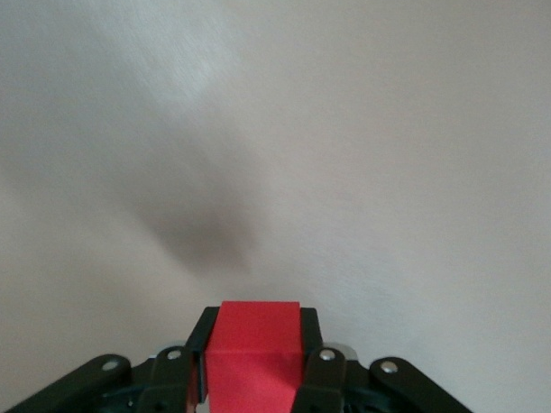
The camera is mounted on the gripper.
**What depth would a depth sensor at the camera report for the spot at pixel (x=509, y=162)? Tell me briefly.**
0.224 m.

**Find the red cube and give the pixel. It may not be in the frame, in which case answer absent.**
(x=252, y=361)

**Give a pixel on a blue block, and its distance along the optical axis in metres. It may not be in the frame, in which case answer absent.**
absent

